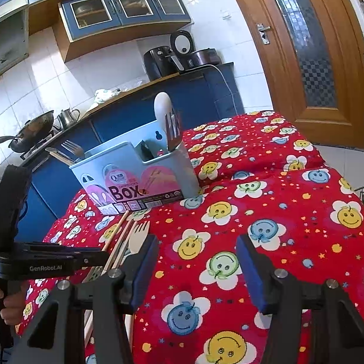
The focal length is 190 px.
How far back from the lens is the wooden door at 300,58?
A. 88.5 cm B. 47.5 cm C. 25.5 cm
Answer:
A
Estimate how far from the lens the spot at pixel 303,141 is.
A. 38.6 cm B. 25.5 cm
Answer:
B
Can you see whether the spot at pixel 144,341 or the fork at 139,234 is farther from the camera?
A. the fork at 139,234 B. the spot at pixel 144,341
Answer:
A
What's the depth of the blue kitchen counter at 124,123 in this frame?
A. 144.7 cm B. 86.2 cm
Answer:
B
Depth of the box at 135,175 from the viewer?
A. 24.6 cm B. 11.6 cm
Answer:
A
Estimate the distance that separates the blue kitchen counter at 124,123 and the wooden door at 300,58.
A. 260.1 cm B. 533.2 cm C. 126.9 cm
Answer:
C
